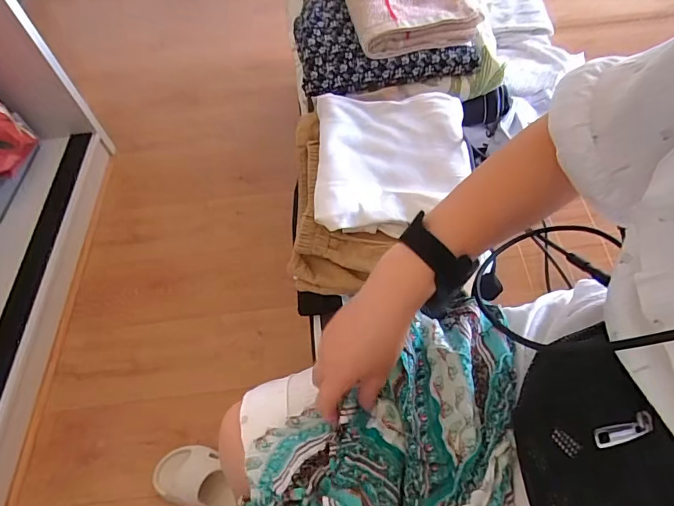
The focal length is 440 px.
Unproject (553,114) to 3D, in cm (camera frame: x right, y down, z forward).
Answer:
(16.0, -10.2, 31.8)

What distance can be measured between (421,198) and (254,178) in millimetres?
967

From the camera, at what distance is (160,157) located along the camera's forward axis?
4.760 ft

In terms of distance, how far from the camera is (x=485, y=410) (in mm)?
396

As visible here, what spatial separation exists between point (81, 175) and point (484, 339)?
1335 millimetres

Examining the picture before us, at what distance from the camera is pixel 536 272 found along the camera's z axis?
59.2cm

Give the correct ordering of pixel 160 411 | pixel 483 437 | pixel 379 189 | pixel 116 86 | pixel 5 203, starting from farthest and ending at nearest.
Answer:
1. pixel 116 86
2. pixel 5 203
3. pixel 160 411
4. pixel 379 189
5. pixel 483 437

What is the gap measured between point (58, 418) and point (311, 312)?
0.774 meters

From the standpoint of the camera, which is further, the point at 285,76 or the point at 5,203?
the point at 285,76

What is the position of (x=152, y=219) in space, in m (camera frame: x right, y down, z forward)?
(-0.519, -0.094, 1.296)

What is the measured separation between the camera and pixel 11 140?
1.140 metres

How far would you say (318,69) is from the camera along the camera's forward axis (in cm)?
60.0

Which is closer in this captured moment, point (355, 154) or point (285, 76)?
point (355, 154)

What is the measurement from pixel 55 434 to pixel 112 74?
1.172 metres

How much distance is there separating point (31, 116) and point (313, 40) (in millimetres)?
1064

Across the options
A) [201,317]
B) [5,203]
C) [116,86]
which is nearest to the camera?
[201,317]

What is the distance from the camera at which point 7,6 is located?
106.5cm

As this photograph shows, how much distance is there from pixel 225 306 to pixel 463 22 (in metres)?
0.822

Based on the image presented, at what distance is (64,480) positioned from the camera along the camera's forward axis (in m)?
0.930

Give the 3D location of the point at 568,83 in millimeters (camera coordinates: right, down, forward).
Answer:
(171, -125, 315)

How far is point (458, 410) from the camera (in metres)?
0.394

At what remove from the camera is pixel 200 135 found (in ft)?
4.928
